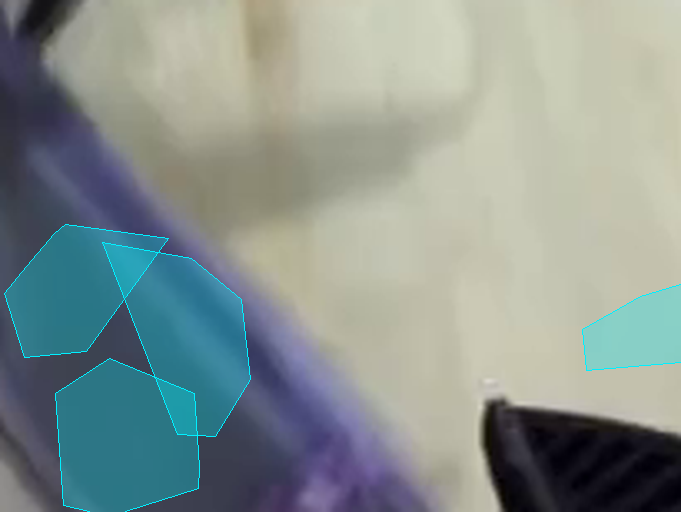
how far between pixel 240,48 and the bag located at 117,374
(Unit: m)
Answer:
0.17 m
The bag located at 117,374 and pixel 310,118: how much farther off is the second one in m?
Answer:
0.13 m
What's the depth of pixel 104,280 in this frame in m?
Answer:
0.29 m
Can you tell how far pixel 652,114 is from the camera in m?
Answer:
0.46 m
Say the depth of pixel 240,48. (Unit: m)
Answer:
0.43 m
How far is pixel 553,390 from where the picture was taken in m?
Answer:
0.40 m
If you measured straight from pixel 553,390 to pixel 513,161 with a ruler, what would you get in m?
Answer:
0.08 m
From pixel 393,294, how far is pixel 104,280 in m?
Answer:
0.14 m
